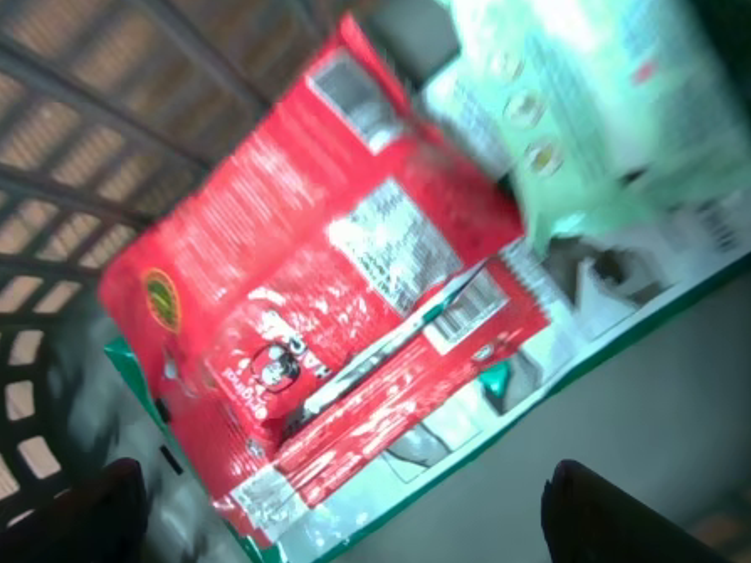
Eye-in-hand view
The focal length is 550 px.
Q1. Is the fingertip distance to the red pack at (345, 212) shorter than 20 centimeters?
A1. yes

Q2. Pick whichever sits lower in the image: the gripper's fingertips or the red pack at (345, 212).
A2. the gripper's fingertips

